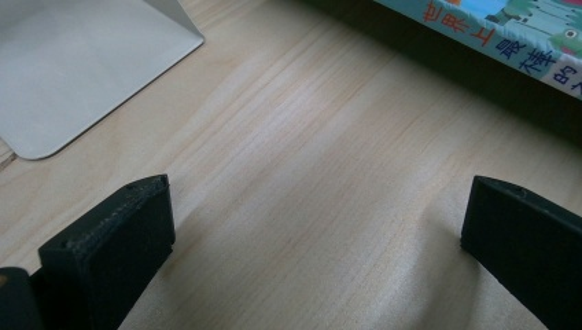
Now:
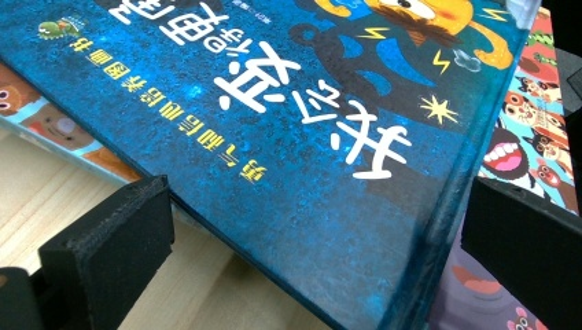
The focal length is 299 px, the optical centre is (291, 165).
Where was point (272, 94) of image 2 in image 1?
out of view
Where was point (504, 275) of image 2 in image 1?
on the gripper
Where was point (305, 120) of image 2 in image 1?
out of view
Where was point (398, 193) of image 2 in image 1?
out of view
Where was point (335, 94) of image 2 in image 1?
out of view
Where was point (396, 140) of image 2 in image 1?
out of view
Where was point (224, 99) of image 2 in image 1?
out of view
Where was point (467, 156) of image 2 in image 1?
out of view
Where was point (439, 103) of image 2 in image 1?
out of view
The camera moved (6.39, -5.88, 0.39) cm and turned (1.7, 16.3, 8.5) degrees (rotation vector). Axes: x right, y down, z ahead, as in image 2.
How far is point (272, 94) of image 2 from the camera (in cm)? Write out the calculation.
In image 1: out of view, so can't triangulate
Depth by eye: about 12.4 cm
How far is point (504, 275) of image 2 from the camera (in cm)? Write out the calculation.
In image 1: it moves with the camera, so can't triangulate
Depth by eye: about 7.6 cm
